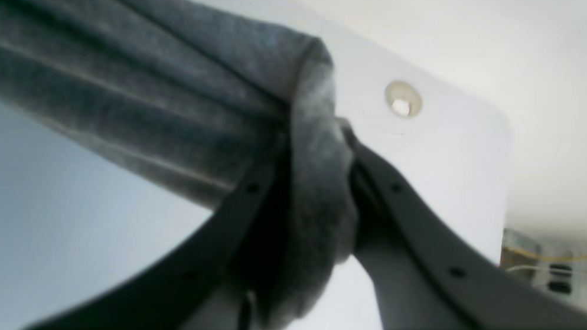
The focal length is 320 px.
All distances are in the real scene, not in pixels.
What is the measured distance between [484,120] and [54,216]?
0.61 meters

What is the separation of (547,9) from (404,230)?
0.48 metres

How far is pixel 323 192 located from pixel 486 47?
1.641 ft

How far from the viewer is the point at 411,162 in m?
0.46

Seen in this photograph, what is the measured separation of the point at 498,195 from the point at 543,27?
0.26 m

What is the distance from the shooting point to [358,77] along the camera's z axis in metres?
0.47

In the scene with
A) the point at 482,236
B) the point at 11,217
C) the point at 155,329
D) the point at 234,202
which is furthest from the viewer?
the point at 482,236

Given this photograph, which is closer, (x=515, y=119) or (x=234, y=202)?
(x=234, y=202)

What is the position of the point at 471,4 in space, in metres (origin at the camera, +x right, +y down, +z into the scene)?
(0.242, -0.219, 0.411)

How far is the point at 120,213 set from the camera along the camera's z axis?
0.36 m

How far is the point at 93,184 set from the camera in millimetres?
363

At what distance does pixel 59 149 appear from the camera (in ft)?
1.18

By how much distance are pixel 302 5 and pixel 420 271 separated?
1.576 ft

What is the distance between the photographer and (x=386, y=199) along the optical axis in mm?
78

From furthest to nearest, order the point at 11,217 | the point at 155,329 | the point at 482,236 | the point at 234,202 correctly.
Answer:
the point at 482,236
the point at 11,217
the point at 234,202
the point at 155,329

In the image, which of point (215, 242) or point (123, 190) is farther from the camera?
point (123, 190)

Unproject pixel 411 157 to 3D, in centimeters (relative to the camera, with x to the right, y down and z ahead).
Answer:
(17.5, -1.0, 46.3)

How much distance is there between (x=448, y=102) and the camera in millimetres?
507

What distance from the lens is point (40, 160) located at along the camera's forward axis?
0.36m

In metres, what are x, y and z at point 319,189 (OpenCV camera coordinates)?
(0.008, 0.007, 0.092)

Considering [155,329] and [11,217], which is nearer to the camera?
[155,329]

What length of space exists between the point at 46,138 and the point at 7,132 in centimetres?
3.3

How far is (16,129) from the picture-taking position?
35.3 centimetres
